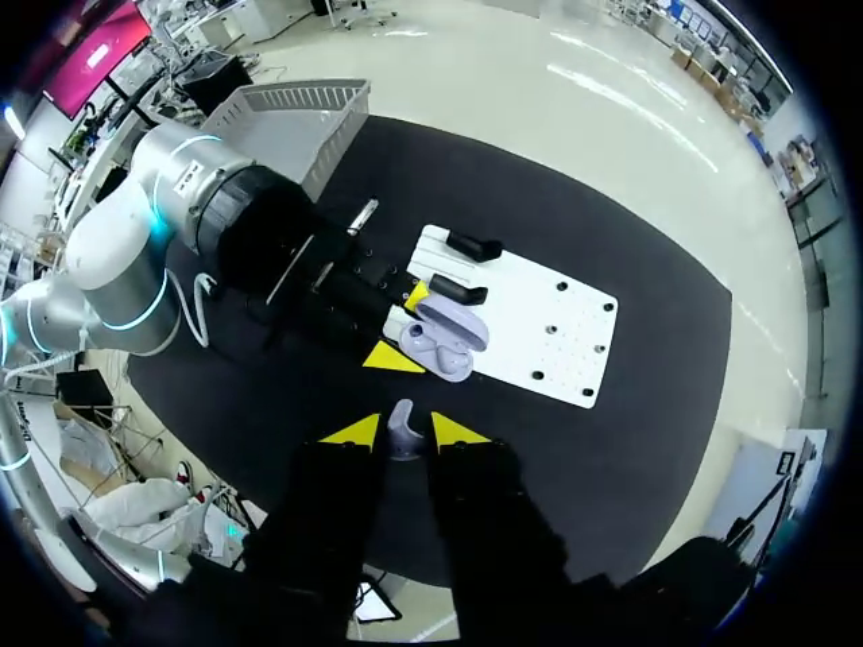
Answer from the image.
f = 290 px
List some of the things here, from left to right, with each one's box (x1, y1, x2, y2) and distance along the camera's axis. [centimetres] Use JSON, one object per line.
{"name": "gray plastic basket", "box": [202, 80, 369, 201], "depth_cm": 42.4}
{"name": "white perforated board", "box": [384, 225, 618, 408], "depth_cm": 32.9}

